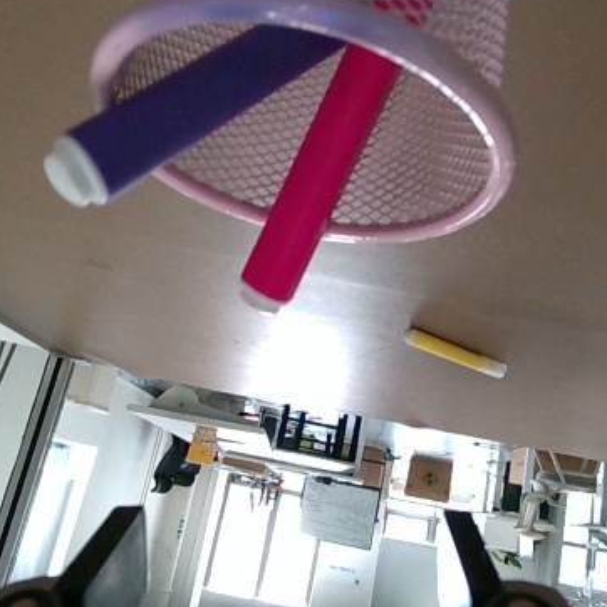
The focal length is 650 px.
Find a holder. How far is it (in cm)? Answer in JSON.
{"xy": [473, 114], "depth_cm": 11.5}
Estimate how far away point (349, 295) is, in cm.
53.3
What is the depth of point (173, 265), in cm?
54.4
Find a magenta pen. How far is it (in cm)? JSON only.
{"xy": [324, 165], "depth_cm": 14.7}
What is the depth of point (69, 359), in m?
1.194
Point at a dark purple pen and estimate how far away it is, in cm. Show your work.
Location: (181, 114)
Edge pixels: (174, 74), (209, 133)
Size in the image = √((209 − 174)² + (133 − 74)²) = 69 px
Actual size ≈ 1.3 cm
Distance from the camera = focal length × actual size / size in the image = 650 × 1.3 / 69 = 12.2 cm
